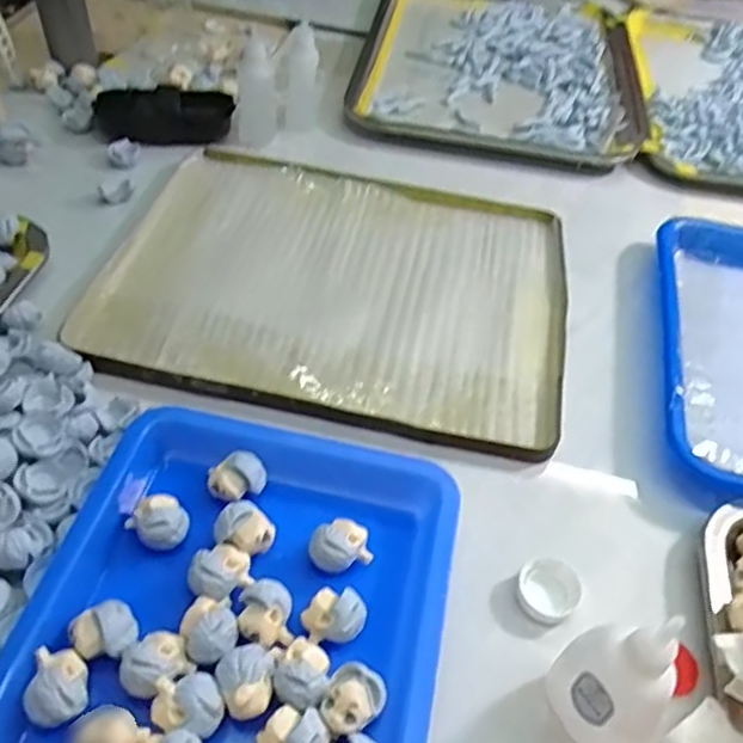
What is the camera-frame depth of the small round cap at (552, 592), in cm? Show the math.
Edge pixels: (549, 558), (549, 626)
Actual size parallel to the image plane ≈ 3.3 cm
Apparent size = 626 − 558 = 68 px
Focal length ≈ 700 px
Depth = focal length × actual size ÷ apparent size = 700 × 3.3 ÷ 68 = 34.0 cm
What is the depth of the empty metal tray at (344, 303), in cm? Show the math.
Edge pixels: (63, 322), (561, 422)
Actual size parallel to the image plane ≈ 35.1 cm
Apparent size = √((561 − 63)² + (422 − 322)²) = 508 px
Depth = focal length × actual size ÷ apparent size = 700 × 35.1 ÷ 508 = 48.4 cm
